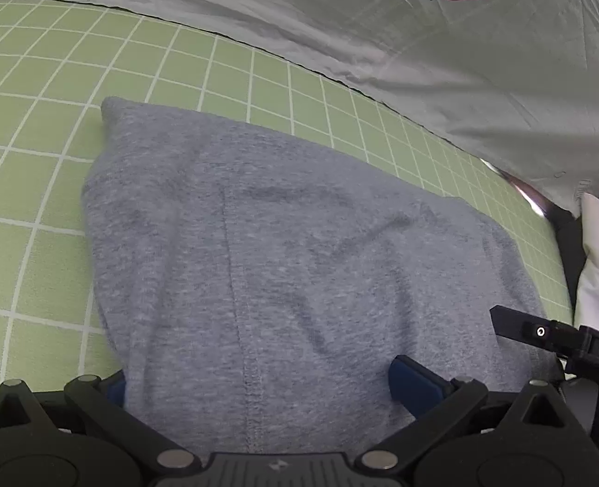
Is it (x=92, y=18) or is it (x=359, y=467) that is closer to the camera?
(x=359, y=467)

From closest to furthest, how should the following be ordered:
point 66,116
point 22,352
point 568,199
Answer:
1. point 22,352
2. point 66,116
3. point 568,199

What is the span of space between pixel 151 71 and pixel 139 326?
0.20 m

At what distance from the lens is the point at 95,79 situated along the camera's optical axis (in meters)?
0.19

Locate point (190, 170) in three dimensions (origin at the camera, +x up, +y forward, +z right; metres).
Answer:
(0.035, 0.153, -0.050)

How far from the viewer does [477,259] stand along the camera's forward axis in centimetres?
20.8

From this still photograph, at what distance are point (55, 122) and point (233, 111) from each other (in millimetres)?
128

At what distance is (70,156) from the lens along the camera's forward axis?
161 millimetres

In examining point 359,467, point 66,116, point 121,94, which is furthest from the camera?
point 121,94

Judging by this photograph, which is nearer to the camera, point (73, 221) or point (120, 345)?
point (120, 345)

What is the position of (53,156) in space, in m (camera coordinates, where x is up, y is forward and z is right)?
(0.054, 0.155, -0.137)

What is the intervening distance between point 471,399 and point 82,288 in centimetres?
16.0

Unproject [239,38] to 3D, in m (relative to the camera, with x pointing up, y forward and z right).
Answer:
(0.205, 0.297, -0.055)

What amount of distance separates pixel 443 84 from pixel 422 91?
0.03m

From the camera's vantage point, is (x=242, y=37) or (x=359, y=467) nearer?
(x=359, y=467)

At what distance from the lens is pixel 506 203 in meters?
0.49

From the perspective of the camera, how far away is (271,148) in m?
0.18

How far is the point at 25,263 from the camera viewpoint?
0.13 m

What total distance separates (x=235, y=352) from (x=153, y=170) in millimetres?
88

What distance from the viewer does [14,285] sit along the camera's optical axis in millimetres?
118

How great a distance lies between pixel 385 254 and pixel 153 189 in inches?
4.51

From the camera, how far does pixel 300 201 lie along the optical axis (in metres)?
0.17

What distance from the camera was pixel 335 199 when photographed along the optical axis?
0.18m
